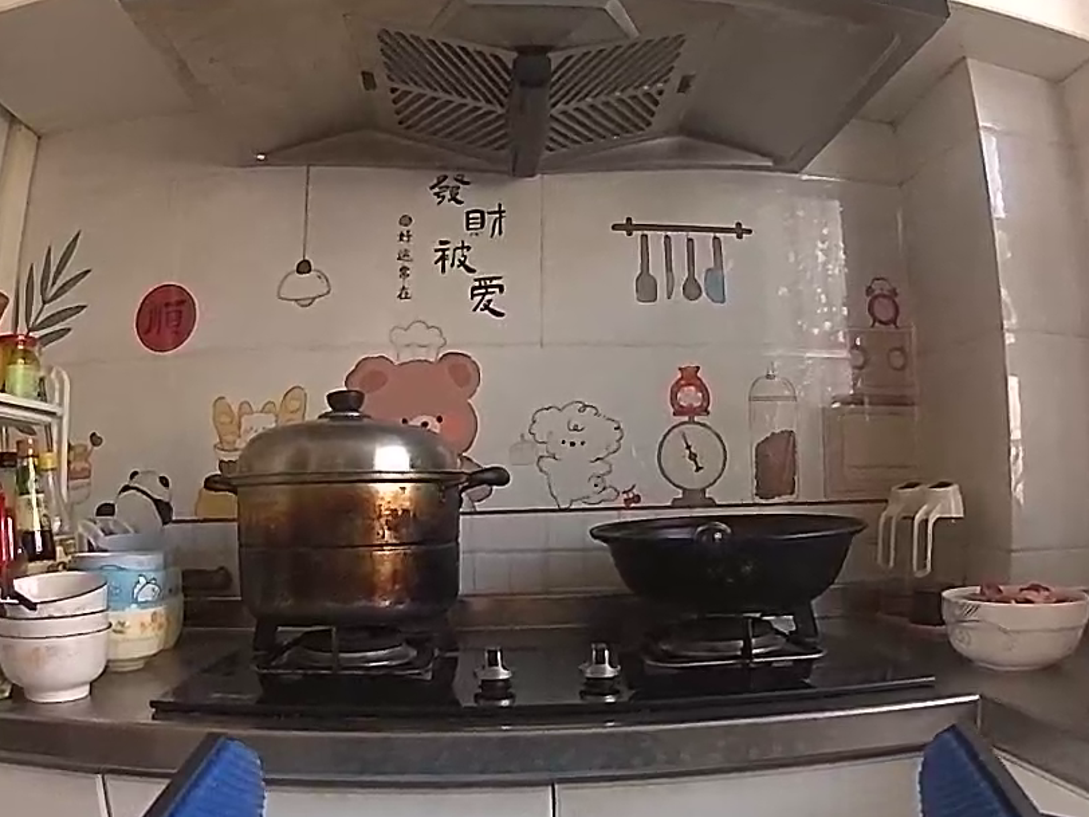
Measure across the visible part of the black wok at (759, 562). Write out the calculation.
Real size ≈ 25.2 cm
Edge pixels: (614, 562), (844, 562)
Size in the image = 844 − 614 = 230 px
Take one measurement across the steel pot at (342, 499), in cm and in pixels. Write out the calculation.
Real size ≈ 26.2 cm
Edge pixels: (233, 473), (457, 571)
Size in the image = √((457 − 233)² + (571 − 473)²) = 244 px
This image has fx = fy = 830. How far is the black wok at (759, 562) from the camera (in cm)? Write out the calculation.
Distance = focal length × real size ÷ size in the image = 830 × 25.2 ÷ 230 = 90.9 cm
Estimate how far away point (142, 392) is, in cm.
111.3
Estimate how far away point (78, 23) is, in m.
0.78
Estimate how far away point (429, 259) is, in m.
1.16
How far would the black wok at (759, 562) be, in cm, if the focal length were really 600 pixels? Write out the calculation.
Distance = focal length × real size ÷ size in the image = 600 × 25.2 ÷ 230 = 65.7 cm
